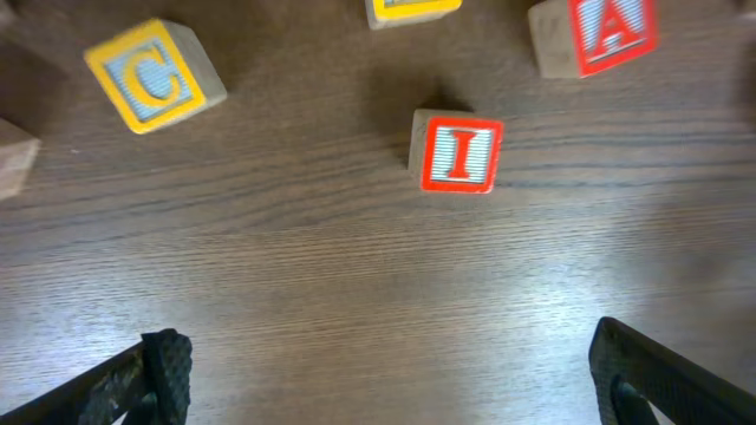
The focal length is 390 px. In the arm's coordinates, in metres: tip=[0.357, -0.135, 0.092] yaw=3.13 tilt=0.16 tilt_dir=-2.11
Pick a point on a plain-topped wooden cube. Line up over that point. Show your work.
Plain-topped wooden cube: pixel (19, 145)
Spot straight below the gripper: (361, 218)
Offset right in the image ≈ -0.139 m
Offset up in the image ≈ 0.038 m
Image right, in the arm's axes = (cos(yaw), sin(yaw)) = (cos(3.13), sin(3.13)) = (-1.000, 0.012)
Image up, in the arm's axes = (-sin(yaw), cos(yaw)) = (-0.012, -1.000)
Move = offset right × image right + offset up × image up = -0.139 × (-1.000, 0.012) + 0.038 × (-0.012, -1.000) = (0.139, -0.040) m
Goal = tip + move = (0.357, -0.135) + (0.139, -0.040) = (0.496, -0.175) m
Length of the move = √(0.139² + (-0.040)²) = 0.145 m
Lined up to begin with (within 0.02 m)? 0.145 ≥ 0.02, so no
